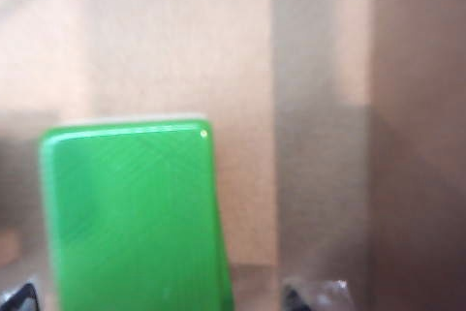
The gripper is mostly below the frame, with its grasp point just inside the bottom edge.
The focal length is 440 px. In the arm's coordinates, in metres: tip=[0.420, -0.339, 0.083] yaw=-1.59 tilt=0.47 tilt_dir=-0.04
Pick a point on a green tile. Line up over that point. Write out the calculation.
Green tile: pixel (136, 226)
Where the gripper would land: (158, 302)
Offset right in the image ≈ -0.002 m
Offset up in the image ≈ 0.020 m
Image right, in the arm's axes = (cos(yaw), sin(yaw)) = (cos(-1.59), sin(-1.59)) = (-0.019, -1.000)
Image up, in the arm's axes = (-sin(yaw), cos(yaw)) = (1.000, -0.019)
Move = offset right × image right + offset up × image up = -0.002 × (-0.019, -1.000) + 0.020 × (1.000, -0.019) = (0.020, 0.002) m
Goal = tip + move = (0.420, -0.339) + (0.020, 0.002) = (0.440, -0.337) m
Distance to move = √(0.020² + 0.002²) = 0.02010 m
Lined up before the move (within 0.02 m)? 0.02010 ≥ 0.02, so no
